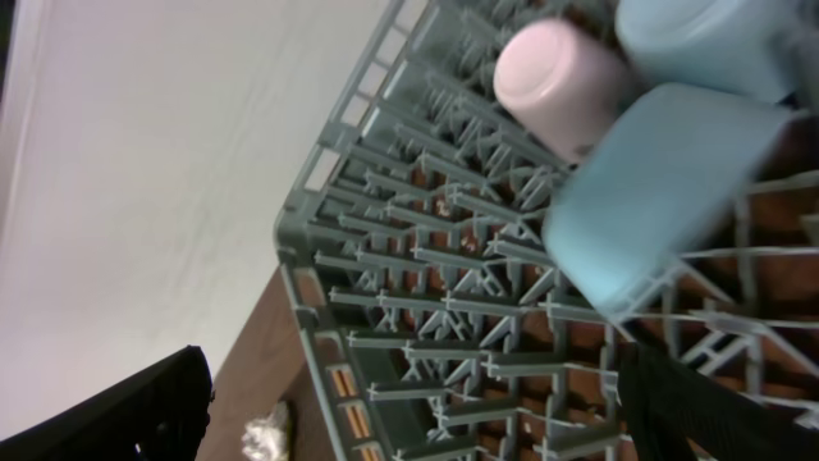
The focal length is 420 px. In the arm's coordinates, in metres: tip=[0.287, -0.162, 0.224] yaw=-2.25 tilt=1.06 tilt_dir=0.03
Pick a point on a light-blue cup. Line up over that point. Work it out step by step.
Light-blue cup: pixel (681, 153)
Going straight down, the gripper lands at: (704, 365)
Offset right in the image ≈ 0.035 m, after correcting for the viewing angle (in raw pixels, the point is left of the landing spot)
Offset up in the image ≈ 0.084 m
Image right, in the arm's axes = (cos(yaw), sin(yaw)) = (cos(-2.25), sin(-2.25)) = (-0.628, -0.778)
Image up, in the arm's axes = (-sin(yaw), cos(yaw)) = (0.778, -0.628)
Move = offset right · image right + offset up · image up = 0.035 · (-0.628, -0.778) + 0.084 · (0.778, -0.628) = (0.043, -0.080) m
New position = tip + move = (0.287, -0.162) + (0.043, -0.080) = (0.330, -0.242) m
Length of the move = √(0.043² + (-0.080)²) = 0.091 m
Lined up already (within 0.02 m)? 0.091 ≥ 0.02, so no
